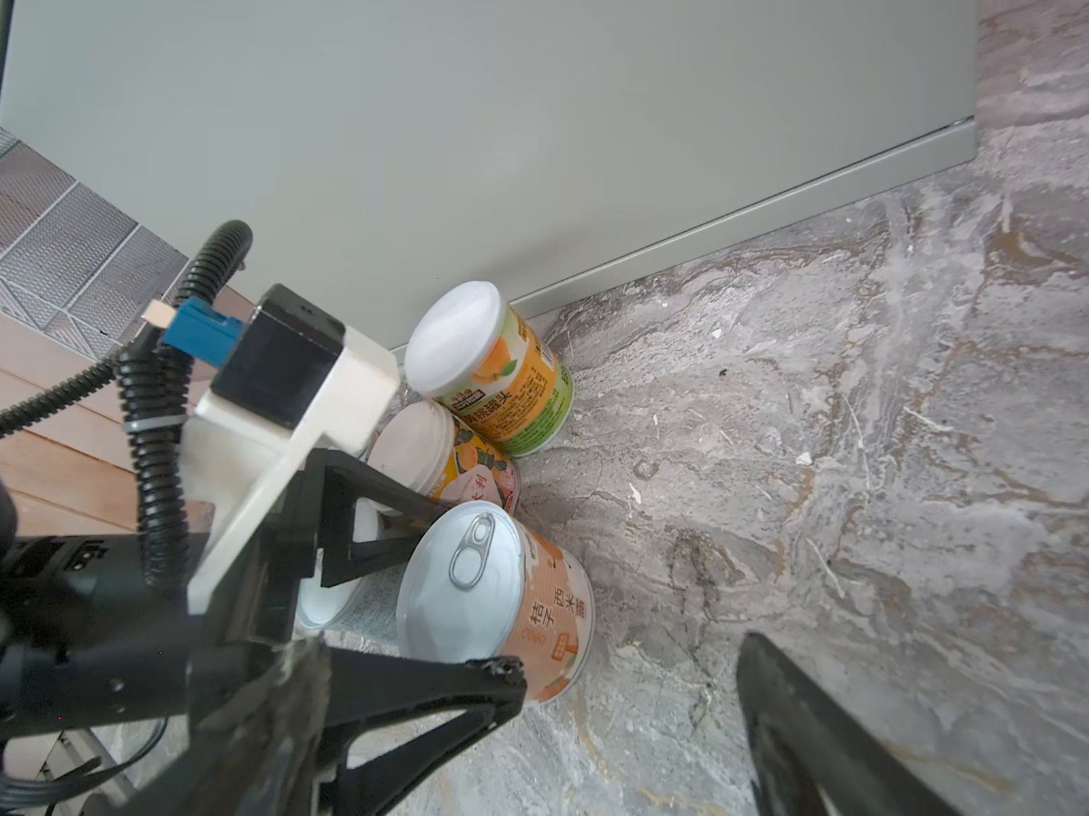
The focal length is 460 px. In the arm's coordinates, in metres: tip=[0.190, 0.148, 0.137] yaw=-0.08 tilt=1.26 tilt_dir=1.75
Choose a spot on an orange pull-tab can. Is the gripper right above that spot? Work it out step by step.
Orange pull-tab can: at (493, 587)
Where the gripper would land: (729, 723)
Error right in the picture ≈ -0.063 m
Error up in the picture ≈ 0.044 m
Picture right, in the arm's axes = (cos(yaw), sin(yaw)) = (cos(-0.08), sin(-0.08)) = (0.997, -0.080)
Picture up, in the arm's axes = (-sin(yaw), cos(yaw)) = (0.080, 0.997)
Move = error right × picture right + error up × picture up = -0.063 × (0.997, -0.080) + 0.044 × (0.080, 0.997) = (-0.059, 0.049) m
Goal = tip + move = (0.190, 0.148) + (-0.059, 0.049) = (0.131, 0.197) m
Distance to move = √((-0.059)² + 0.049²) = 0.077 m
Lined up (within 0.02 m)? 0.077 ≥ 0.02, so no
